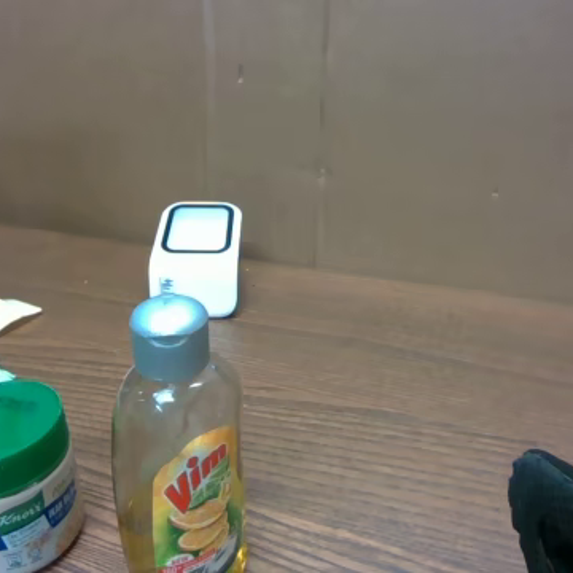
Which one, up or down in the camera frame, makes the tool point straight at the bottle @ <179, 475>? down
Should the hand be moved left or right to match up with the bottle @ <179, 475>? left
Side of the green lid @ <5, 419> with respect to the end effector: left or right? left
Please report the distance between the lens and the green lid @ <5, 419>. Measure in centimeters. 26.2
What's the z-distance of the bottle @ <179, 475> from the camera in centimeters? 21.1
